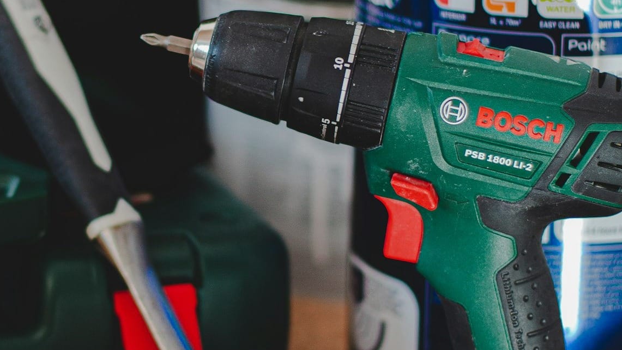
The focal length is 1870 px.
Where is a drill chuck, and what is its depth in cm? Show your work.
Position in the image: (297, 70)
Edges: (145, 35), (389, 92)
Size in the image = sqrt((389 - 145)**2 + (92 - 35)**2) = 251 px
Real size ~ 9.9 cm
Depth = focal length * real size / size in the image = 1870 * 9.9 / 251 = 73.8 cm
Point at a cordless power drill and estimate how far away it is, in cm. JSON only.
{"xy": [465, 242], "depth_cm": 75.4}
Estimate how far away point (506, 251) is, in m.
0.748
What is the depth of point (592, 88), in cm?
72.3
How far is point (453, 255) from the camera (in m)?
0.759
